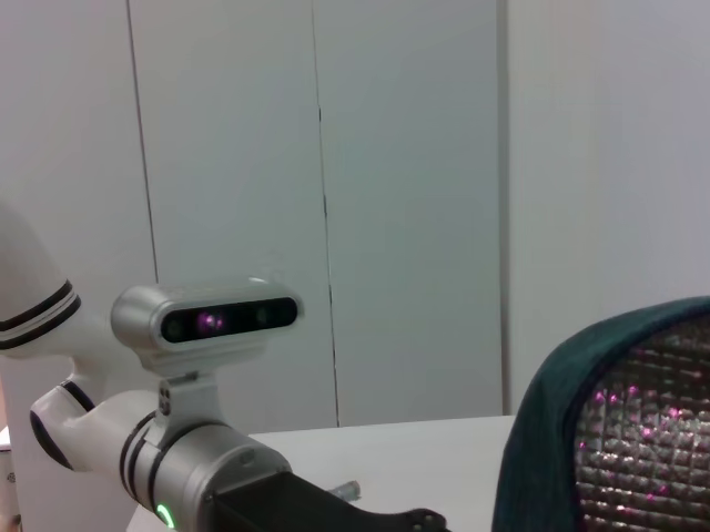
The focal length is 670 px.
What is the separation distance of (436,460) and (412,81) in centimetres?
79.9

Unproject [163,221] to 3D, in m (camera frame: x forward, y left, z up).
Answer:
(1.253, 0.369, 0.088)

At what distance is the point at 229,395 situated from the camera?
1.316 m

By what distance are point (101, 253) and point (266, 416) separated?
17.40 inches

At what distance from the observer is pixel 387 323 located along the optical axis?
4.220 feet

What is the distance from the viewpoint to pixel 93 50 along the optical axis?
120.9 centimetres

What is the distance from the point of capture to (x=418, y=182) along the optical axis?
1.250m

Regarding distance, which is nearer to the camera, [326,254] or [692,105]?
[692,105]

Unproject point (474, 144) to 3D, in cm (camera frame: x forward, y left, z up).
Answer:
(124.4, -20.7, 23.0)

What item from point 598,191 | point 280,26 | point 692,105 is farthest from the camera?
point 280,26

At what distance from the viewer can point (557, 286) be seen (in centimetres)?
104.5

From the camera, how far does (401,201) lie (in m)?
1.254

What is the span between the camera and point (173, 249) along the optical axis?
126.2 cm

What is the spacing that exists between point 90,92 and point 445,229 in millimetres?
691

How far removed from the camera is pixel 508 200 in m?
1.237

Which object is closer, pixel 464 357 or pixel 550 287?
pixel 550 287

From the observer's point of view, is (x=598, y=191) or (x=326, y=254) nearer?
(x=598, y=191)

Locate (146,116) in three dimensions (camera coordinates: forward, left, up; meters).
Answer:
(1.227, 0.391, 0.276)

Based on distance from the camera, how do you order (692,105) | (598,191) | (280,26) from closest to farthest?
(692,105) → (598,191) → (280,26)

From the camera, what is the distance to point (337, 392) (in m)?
1.313

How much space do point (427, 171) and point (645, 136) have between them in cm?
50.7

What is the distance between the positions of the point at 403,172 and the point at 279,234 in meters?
0.260

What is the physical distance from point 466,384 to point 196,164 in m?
0.659
